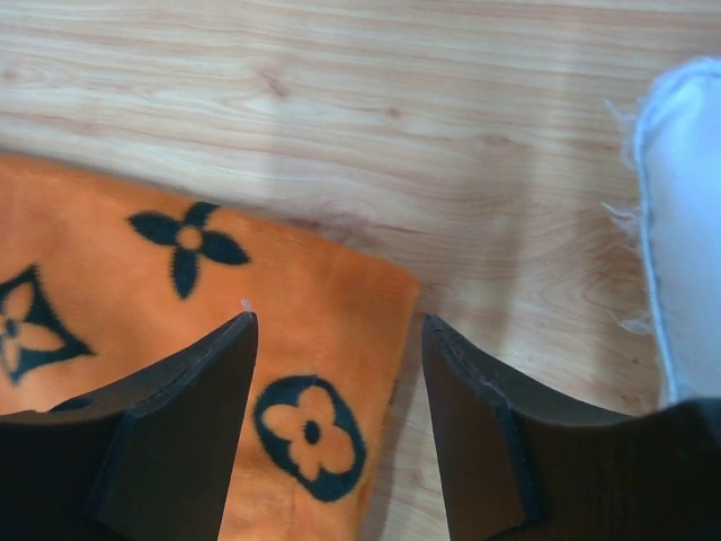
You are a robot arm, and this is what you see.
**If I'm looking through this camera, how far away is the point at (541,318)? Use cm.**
approx. 18.4 cm

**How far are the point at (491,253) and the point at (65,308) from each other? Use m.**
approx. 0.196 m

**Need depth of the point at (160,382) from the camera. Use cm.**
approx. 8.7 cm

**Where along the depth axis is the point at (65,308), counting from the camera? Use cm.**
approx. 20.4 cm

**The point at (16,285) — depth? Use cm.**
approx. 20.7 cm

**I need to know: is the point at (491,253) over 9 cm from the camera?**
yep

